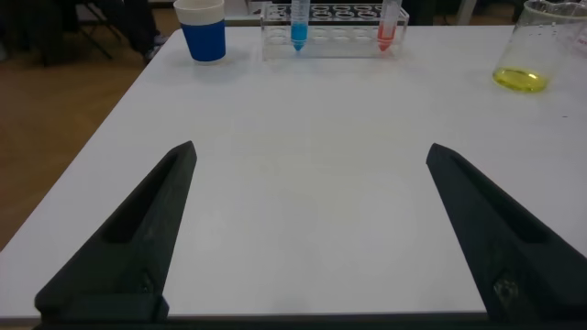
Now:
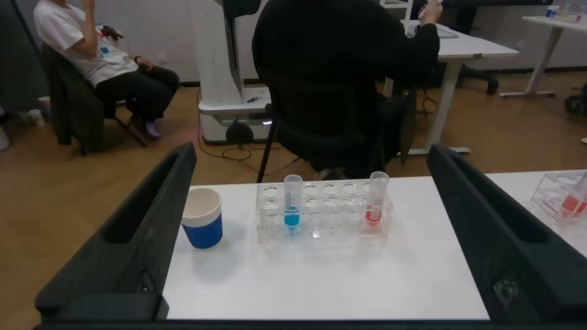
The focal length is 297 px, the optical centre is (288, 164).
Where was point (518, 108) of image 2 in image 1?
hidden
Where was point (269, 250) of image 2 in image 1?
[274, 66]
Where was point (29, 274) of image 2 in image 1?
[39, 167]
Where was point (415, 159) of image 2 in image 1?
hidden
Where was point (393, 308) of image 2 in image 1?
[401, 102]
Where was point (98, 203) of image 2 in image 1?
[101, 110]
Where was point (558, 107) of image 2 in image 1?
out of view
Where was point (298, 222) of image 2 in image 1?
[306, 36]
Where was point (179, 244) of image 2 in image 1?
[180, 61]
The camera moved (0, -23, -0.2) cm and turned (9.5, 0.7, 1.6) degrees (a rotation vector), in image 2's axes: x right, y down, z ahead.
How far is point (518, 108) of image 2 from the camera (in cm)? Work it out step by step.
In image 1: hidden, so can't triangulate
Depth ≈ 263.2 cm
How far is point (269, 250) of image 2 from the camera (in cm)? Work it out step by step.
In image 1: (274, 66)
Lens distortion: small
Without the rotation = (274, 66) rotated by (-9.5, -0.7, -1.6) degrees = (269, 119)
Parallax in y = 119 − 250 = -131 px
Pixels from centre = 119 − 164 = -45 px
Depth = (focal length × move down − pixels from centre × move ahead) ÷ parallax = (297 × (-23) − (-45) × (-0.2)) ÷ (-131) = (-6831 − 9) ÷ (-131) = -6840 ÷ (-131) = 52.2 cm
